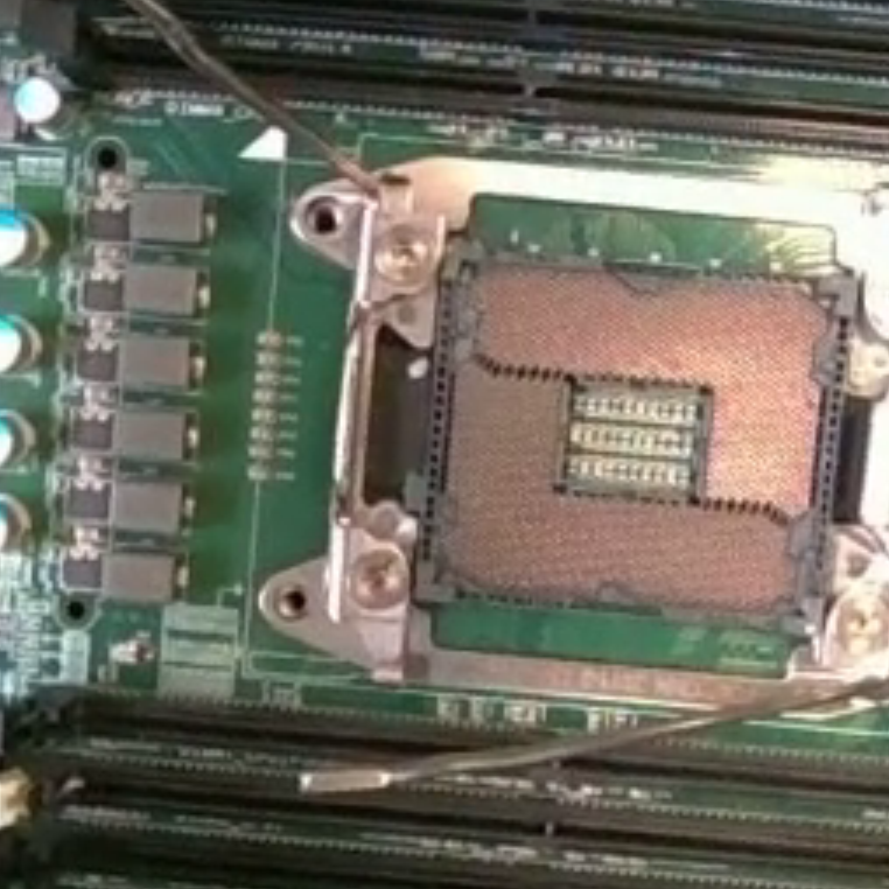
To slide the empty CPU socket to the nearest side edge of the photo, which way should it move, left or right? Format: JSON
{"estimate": "right"}
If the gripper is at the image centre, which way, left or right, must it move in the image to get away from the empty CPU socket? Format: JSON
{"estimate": "left"}
